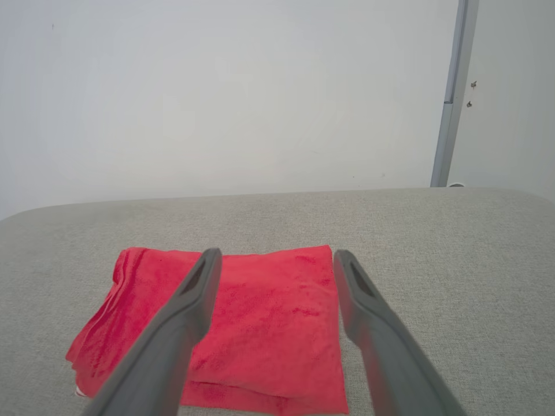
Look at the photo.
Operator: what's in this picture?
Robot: A folded red cloth lies on a grey surface between two gripper fingers, with a plain pale wall behind.
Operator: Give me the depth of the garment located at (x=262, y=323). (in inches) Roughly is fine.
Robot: approximately 8 in
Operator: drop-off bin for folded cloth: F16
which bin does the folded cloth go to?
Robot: The folded cloth goes to bin F16.
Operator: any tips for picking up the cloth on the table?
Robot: Pinch a raised fold or an edge and lift slowly so it doesn't slip or bunch up.
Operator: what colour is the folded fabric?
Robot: bright red
